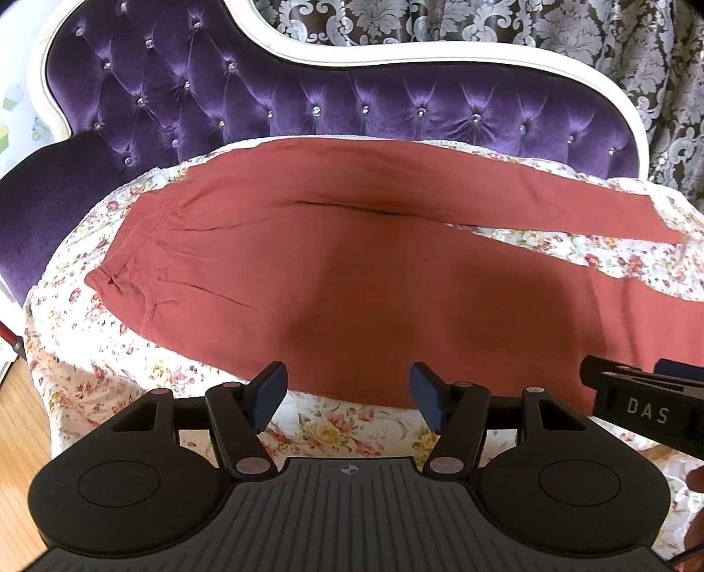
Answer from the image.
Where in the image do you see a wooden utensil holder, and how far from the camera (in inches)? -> No wooden utensil holder in this image.
From where this photo was taken, how far away is the floral sheet at column 334, row 431 in inches? -> 10
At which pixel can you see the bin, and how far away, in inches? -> Not in this picture.
Is the point at column 95, row 354 or the point at column 301, row 449 the nearer one? -> point at column 301, row 449
